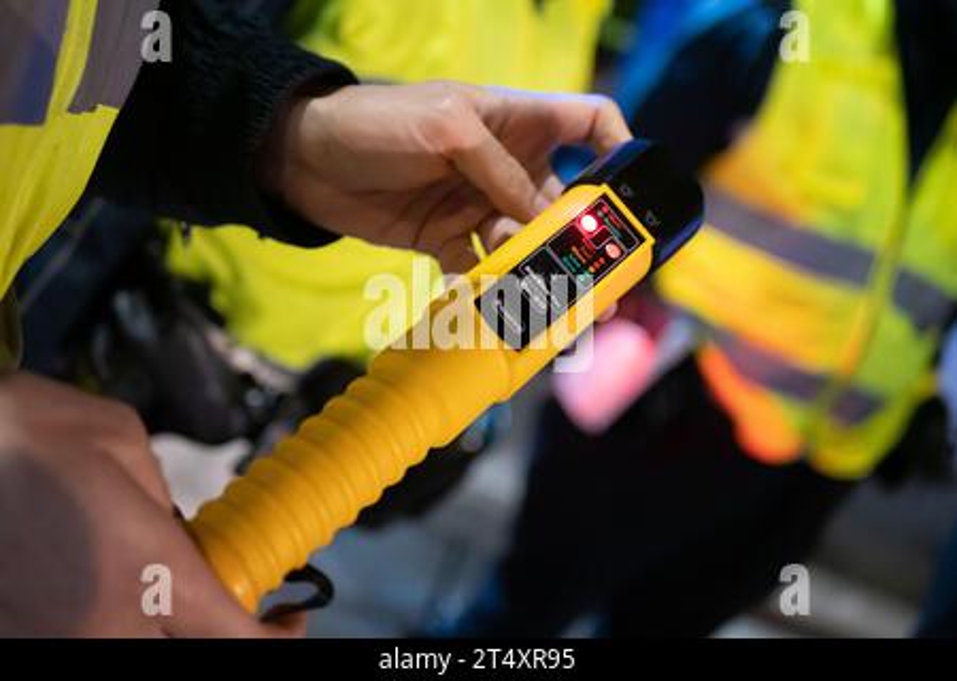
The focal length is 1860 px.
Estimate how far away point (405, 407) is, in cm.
67.8
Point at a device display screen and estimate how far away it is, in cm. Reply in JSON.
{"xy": [558, 273], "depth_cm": 70.5}
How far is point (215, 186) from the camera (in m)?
0.80
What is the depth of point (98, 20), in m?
0.66
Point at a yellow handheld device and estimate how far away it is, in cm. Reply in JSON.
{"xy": [454, 367], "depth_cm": 68.9}
